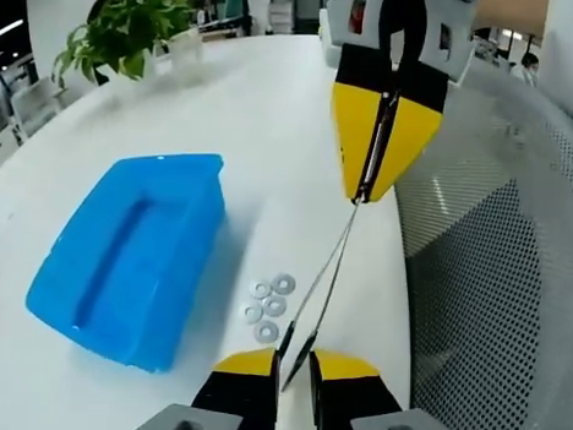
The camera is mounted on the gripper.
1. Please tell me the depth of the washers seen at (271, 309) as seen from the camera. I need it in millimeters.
Close to 166 mm.
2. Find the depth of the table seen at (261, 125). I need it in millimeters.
Looks like 356 mm.
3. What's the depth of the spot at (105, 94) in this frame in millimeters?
The camera is 675 mm from the spot at (105, 94).
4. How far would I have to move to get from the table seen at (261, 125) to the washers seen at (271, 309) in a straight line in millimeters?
About 273 mm apart.
